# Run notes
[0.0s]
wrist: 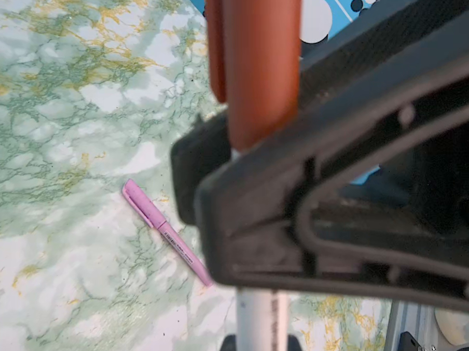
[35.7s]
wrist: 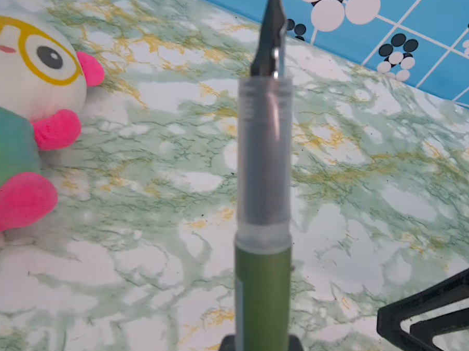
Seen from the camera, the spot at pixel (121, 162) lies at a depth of 35.5 cm.
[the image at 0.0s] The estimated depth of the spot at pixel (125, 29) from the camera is 50.9 cm.
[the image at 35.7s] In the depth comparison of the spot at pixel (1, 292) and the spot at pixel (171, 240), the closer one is the spot at pixel (1, 292).
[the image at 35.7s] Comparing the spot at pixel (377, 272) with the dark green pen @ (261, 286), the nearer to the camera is the dark green pen @ (261, 286).
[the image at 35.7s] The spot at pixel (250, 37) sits 51.7 cm from the camera.
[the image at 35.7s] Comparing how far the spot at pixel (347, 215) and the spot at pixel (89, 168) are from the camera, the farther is the spot at pixel (347, 215).
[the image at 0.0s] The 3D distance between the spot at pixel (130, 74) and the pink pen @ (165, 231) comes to 21.5 cm.
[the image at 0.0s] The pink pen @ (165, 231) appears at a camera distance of 37.4 cm.
